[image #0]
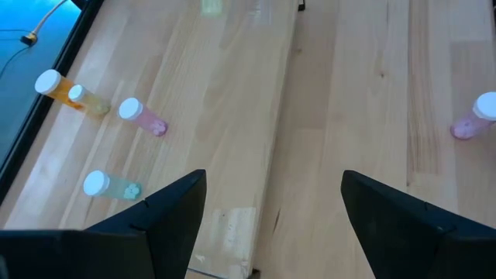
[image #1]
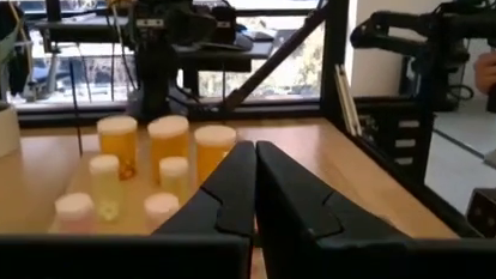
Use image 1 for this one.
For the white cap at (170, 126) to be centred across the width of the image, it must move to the right.
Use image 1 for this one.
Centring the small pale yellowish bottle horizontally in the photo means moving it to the right.
